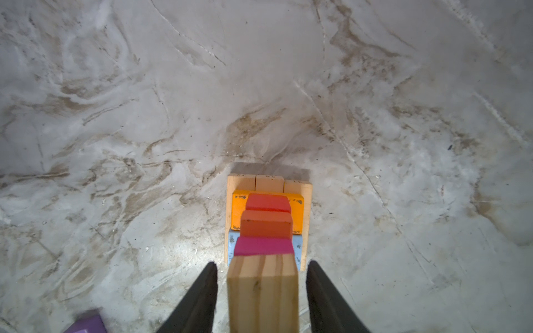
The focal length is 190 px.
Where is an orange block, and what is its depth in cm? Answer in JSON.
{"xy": [261, 223], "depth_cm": 10.4}
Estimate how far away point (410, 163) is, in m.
0.17
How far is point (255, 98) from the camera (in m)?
0.17
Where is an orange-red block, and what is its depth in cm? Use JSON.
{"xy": [258, 204], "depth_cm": 12.3}
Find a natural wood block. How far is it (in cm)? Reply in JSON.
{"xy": [261, 280], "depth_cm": 7.5}
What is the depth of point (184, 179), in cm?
17.8
